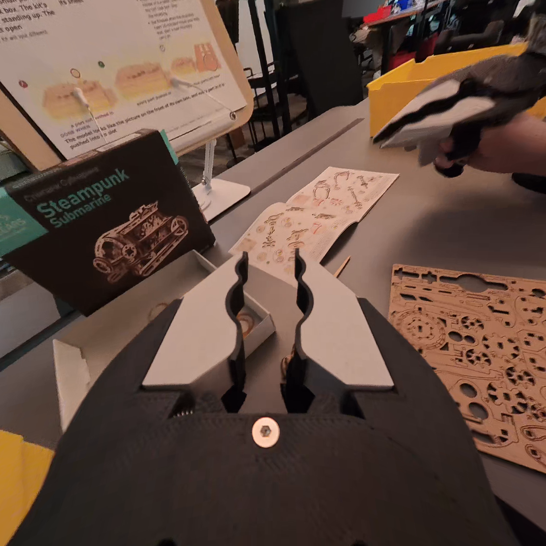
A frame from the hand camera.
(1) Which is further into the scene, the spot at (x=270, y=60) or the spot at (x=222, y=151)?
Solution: spot at (x=270, y=60)
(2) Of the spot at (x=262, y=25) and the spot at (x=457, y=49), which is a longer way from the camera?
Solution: spot at (x=262, y=25)
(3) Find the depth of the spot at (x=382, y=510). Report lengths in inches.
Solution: 1.6
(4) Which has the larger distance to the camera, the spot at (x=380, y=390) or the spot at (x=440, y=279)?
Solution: spot at (x=440, y=279)
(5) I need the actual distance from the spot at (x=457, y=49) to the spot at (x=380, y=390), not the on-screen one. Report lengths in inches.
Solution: 49.6
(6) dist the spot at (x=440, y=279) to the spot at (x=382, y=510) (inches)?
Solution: 10.5
